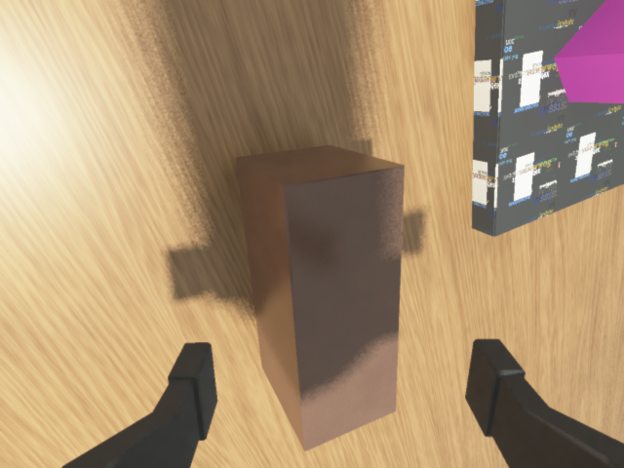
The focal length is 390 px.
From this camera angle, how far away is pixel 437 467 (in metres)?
0.386

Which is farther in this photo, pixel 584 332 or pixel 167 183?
pixel 584 332

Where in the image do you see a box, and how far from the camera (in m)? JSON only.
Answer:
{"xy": [326, 283], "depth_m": 0.167}

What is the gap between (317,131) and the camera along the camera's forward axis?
8.62 inches

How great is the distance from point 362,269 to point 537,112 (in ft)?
0.592

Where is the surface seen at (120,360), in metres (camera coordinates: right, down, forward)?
(-0.105, 0.069, 0.213)

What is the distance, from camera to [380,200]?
0.540 feet

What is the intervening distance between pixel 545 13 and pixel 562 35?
0.072ft

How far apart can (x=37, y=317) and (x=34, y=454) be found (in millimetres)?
83

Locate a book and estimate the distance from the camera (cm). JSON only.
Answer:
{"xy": [535, 117], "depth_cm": 25.8}

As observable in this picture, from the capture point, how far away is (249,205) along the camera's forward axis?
198 millimetres

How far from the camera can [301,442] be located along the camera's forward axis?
19.7 centimetres

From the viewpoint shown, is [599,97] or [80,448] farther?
[599,97]

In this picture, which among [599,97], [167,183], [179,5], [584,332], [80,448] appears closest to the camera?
[179,5]

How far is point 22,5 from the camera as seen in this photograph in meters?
0.151

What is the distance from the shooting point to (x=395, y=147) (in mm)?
245

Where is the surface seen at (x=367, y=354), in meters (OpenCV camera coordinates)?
(0.027, 0.059, 0.191)

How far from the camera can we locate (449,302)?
314mm
